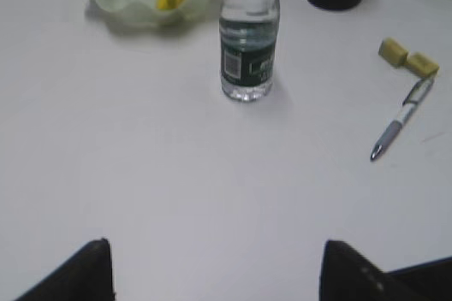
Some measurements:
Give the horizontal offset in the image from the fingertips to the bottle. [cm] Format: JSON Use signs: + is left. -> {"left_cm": -3.6}
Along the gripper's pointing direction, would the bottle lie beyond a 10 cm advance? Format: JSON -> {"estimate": true}
